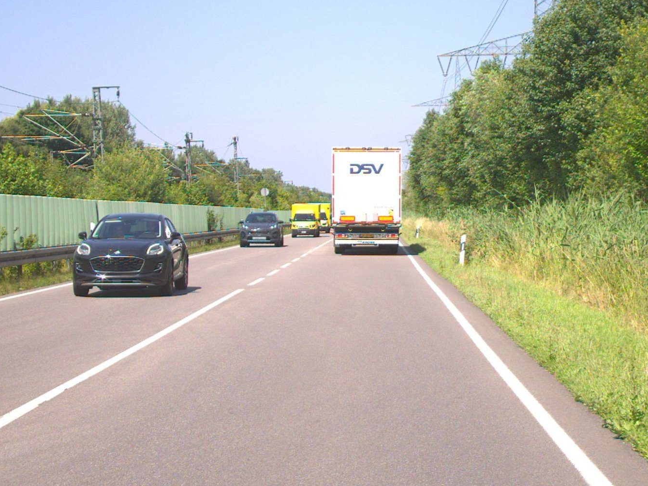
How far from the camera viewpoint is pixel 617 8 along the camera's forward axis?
159 feet

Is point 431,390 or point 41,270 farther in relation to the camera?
point 41,270

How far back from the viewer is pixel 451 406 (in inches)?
522

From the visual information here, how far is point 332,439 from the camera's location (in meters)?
11.2

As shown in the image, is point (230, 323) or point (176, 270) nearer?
point (230, 323)

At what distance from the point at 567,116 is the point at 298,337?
103 ft

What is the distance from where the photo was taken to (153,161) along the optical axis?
3124 inches

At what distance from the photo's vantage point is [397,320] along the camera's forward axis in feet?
77.8

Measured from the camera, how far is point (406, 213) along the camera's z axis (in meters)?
59.8

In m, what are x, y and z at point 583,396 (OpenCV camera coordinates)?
(2.18, 1.28, 13.86)

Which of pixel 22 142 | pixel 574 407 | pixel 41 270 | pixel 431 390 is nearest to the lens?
pixel 574 407

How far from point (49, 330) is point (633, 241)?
12.4 meters

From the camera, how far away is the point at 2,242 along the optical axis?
33130 mm

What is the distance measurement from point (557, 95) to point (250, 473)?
3948 cm

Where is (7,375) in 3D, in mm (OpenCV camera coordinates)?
(-3004, 1247, 15871)

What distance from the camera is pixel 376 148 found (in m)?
60.2

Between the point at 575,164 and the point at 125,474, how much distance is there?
46.2 m

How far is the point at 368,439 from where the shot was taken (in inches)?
443

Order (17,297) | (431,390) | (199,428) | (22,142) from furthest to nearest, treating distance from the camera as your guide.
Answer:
(22,142) > (17,297) > (431,390) > (199,428)

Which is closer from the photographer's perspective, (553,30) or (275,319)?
(275,319)

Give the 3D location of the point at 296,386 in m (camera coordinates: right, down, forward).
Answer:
(-0.25, 1.27, 14.76)

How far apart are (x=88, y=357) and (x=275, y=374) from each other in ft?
9.14

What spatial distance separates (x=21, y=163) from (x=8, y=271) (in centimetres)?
1857
